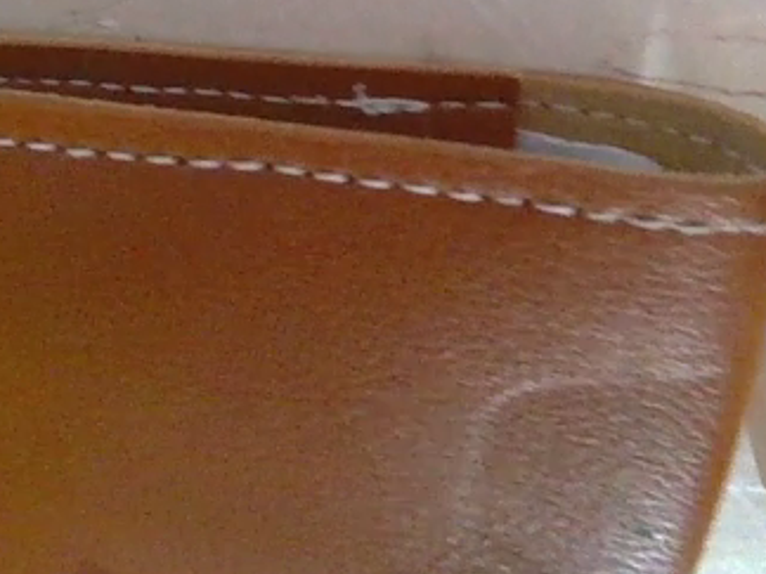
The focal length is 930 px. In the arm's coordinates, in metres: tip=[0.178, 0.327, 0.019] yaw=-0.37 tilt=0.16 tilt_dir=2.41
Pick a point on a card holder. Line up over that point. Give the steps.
Card holder: pixel (306, 398)
Where the gripper would land: (318, 513)
Offset right in the picture ≈ 0.002 m
Offset up in the picture ≈ 0.023 m
Picture right, in the arm's axes = (cos(yaw), sin(yaw)) = (cos(-0.37), sin(-0.37)) = (0.932, -0.362)
Picture up, in the arm's axes = (-sin(yaw), cos(yaw)) = (0.362, 0.932)
Move = offset right × picture right + offset up × picture up = 0.002 × (0.932, -0.362) + 0.023 × (0.362, 0.932) = (0.010, 0.021) m
Target = tip + move = (0.178, 0.327) + (0.010, 0.021) = (0.188, 0.348) m
Length of the move = √(0.010² + 0.021²) = 0.023 m
Lined up before the move (within 0.02 m)? 0.023 ≥ 0.02, so no
